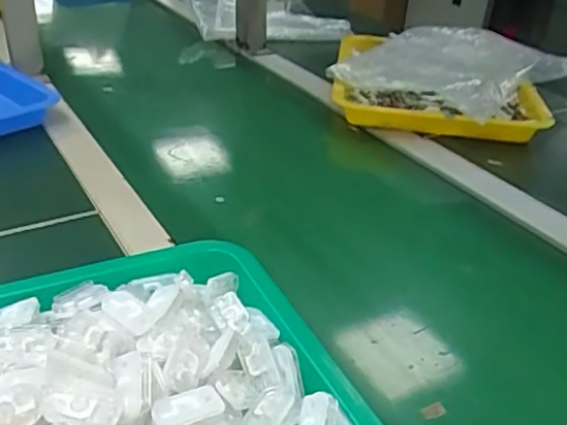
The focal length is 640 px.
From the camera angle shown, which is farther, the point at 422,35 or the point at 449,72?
the point at 422,35

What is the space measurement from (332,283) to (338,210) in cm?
6.4

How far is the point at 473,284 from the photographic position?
56.5 centimetres

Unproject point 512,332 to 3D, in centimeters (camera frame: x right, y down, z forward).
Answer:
(20.4, 10.7, 56.6)

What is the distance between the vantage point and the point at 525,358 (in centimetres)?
56.7

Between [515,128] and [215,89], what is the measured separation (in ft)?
1.471

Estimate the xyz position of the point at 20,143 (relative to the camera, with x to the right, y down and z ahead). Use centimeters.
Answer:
(-28.6, -7.5, 70.1)

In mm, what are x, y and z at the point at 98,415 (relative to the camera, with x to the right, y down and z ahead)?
(-90, 99, 312)

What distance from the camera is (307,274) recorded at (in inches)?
22.21

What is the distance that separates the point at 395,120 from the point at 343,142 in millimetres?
80

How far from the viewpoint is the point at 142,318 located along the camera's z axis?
39.0 cm

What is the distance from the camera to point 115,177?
2.092ft

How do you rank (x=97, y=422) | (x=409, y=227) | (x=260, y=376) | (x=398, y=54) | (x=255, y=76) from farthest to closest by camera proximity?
(x=255, y=76) > (x=398, y=54) > (x=409, y=227) > (x=260, y=376) > (x=97, y=422)

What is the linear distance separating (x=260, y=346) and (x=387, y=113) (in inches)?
17.62

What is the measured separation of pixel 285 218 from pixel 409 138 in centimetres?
24.5

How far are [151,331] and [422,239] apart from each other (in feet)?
0.929

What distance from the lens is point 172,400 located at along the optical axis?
1.121 feet

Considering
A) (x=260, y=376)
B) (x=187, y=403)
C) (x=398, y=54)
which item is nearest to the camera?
(x=187, y=403)

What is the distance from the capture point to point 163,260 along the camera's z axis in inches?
18.39

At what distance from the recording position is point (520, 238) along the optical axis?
22.02 inches

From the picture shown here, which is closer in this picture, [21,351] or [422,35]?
[21,351]

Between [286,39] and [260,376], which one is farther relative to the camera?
[286,39]

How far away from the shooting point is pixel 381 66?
0.839 metres
